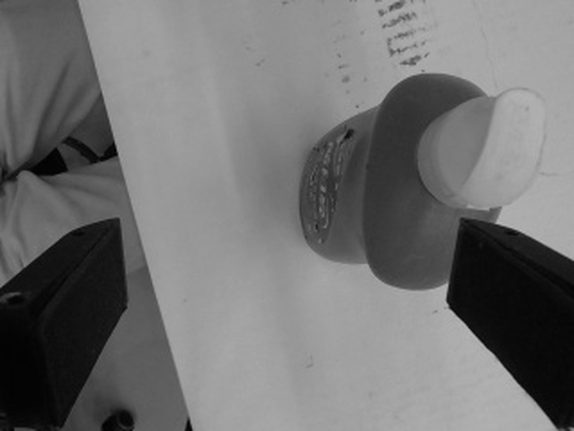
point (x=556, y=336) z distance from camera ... 7 centimeters.
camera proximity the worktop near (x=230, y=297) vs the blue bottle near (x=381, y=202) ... The blue bottle.
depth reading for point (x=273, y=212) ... 30 centimeters.
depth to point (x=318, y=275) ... 31 centimeters.
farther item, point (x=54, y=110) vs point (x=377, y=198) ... Point (x=54, y=110).
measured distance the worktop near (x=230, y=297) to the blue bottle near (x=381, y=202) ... 19 centimeters.
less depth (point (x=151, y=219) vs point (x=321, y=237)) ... Point (x=321, y=237).
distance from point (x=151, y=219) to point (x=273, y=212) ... 9 centimeters.
